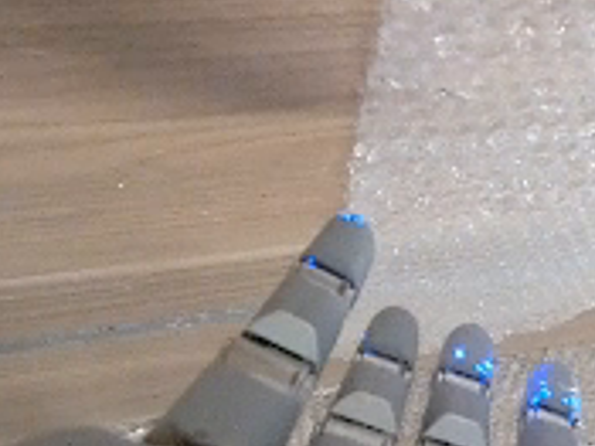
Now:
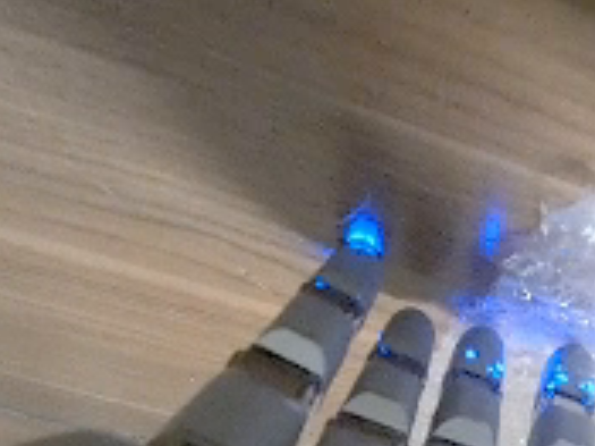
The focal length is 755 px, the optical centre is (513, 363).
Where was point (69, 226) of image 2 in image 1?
out of view
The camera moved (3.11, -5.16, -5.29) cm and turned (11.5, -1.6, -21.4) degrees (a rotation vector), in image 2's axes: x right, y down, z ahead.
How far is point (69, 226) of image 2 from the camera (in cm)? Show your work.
Same point in image 1: out of view, so can't triangulate
Depth ~ 20.0 cm
